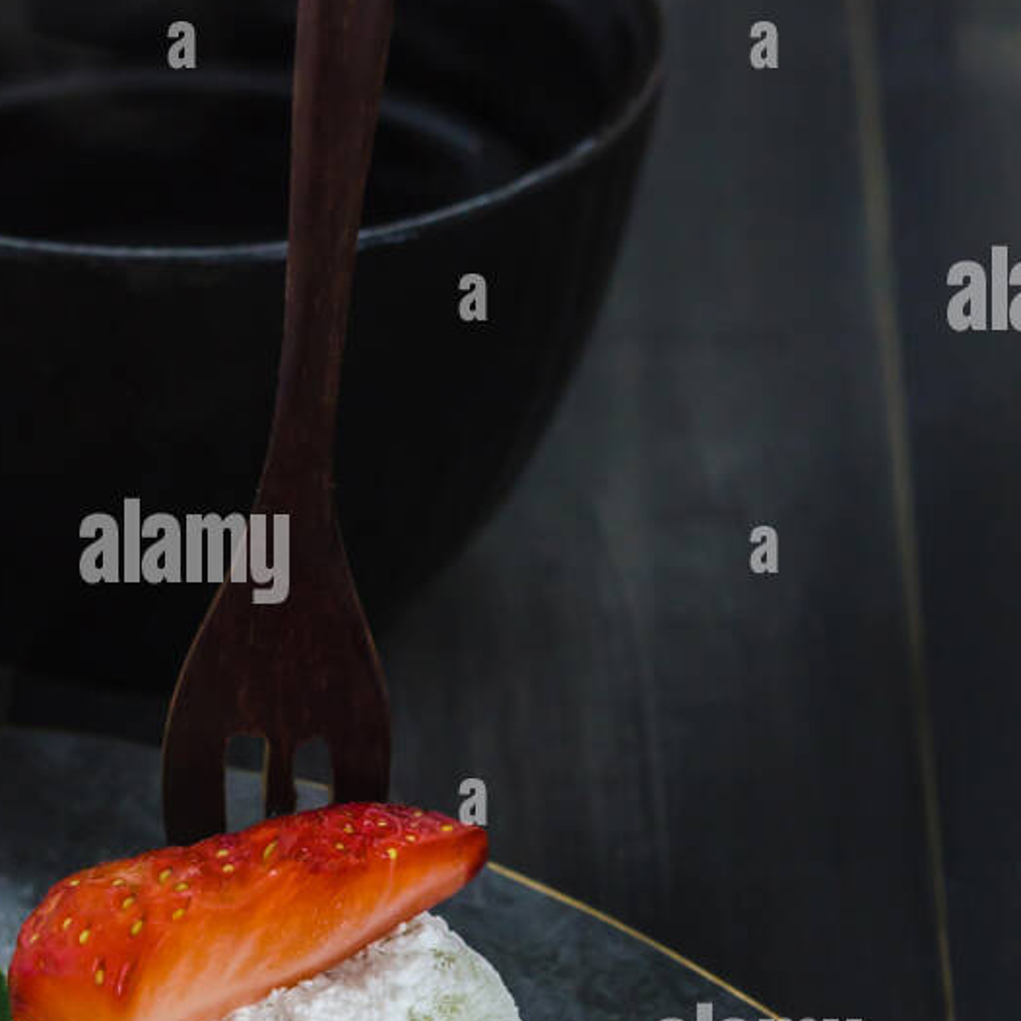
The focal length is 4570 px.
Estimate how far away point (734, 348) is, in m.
0.570
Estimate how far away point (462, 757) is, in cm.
49.8
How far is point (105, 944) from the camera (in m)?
0.397
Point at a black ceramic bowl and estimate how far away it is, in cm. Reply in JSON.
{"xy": [138, 198], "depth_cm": 52.9}
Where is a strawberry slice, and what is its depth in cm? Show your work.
Pixel: (222, 926)
Opposite edges: (12, 1008), (476, 829)
Size in pixels = √((476 - 12)² + (1008 - 829)²) = 497 px
Actual size ≈ 4.4 cm
Distance from the camera = focal length · actual size / size in pixels = 4570 · 4.4 / 497 = 40.5 cm
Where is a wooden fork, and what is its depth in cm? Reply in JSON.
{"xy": [334, 142], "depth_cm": 41.2}
